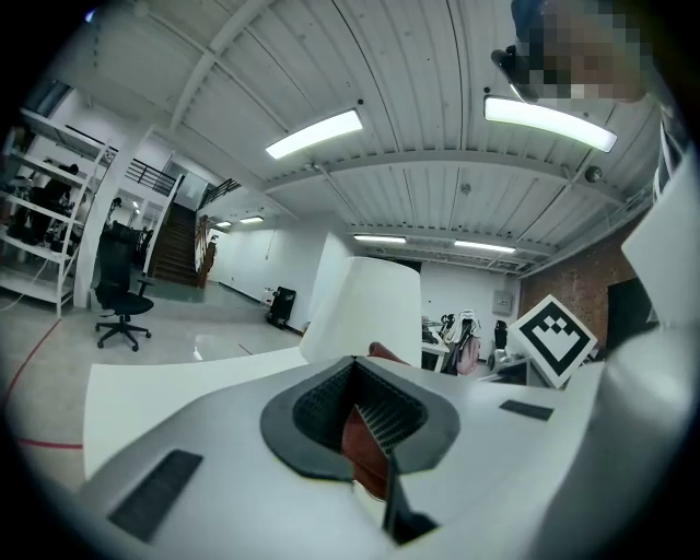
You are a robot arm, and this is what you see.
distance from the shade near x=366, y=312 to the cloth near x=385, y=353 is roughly 0.06 m
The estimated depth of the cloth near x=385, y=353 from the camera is 0.18 m.
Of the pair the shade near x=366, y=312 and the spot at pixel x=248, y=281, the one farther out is the spot at pixel x=248, y=281.
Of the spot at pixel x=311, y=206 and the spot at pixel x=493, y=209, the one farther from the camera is the spot at pixel x=311, y=206.
